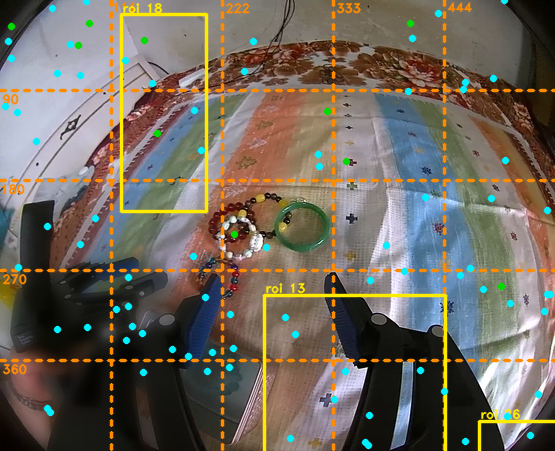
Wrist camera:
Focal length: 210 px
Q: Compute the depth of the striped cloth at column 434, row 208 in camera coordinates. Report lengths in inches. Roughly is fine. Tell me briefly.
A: It's roughly 10 inches from the lens.
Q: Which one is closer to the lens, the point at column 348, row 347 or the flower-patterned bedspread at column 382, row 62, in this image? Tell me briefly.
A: I'd say the point at column 348, row 347.
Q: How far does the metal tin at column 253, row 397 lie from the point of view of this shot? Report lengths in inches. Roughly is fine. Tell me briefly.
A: Maybe 5 inches.
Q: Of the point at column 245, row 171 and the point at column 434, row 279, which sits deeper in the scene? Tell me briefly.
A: The farther one is the point at column 245, row 171.
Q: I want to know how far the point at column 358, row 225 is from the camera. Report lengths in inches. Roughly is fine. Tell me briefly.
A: 11 inches or so.
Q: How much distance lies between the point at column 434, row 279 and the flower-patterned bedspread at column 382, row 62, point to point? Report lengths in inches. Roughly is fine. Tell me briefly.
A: 31 inches
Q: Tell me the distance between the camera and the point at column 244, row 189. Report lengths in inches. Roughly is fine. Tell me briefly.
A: I'd estimate 14 inches.
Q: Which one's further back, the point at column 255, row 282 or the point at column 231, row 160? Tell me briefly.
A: The point at column 231, row 160 lies farther out.
